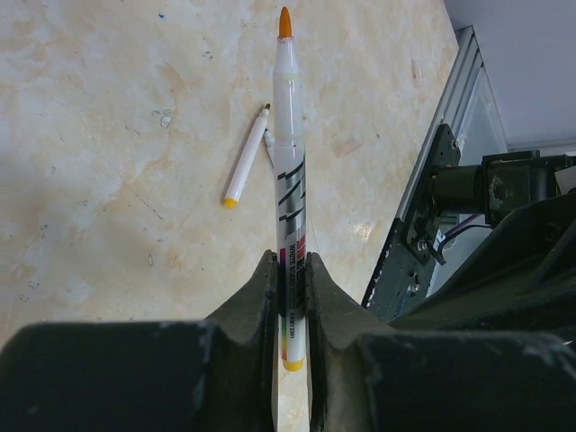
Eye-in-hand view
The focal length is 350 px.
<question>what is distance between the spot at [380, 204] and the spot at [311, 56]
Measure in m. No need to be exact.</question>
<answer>About 0.17 metres</answer>
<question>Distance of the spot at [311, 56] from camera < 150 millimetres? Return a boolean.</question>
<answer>False</answer>
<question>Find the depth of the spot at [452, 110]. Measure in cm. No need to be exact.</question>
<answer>About 53 centimetres</answer>
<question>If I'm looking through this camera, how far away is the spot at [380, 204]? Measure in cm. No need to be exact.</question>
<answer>About 39 centimetres</answer>
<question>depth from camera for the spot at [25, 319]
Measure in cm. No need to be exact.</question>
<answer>About 17 centimetres</answer>
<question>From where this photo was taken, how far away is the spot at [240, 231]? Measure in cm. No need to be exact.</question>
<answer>About 26 centimetres</answer>
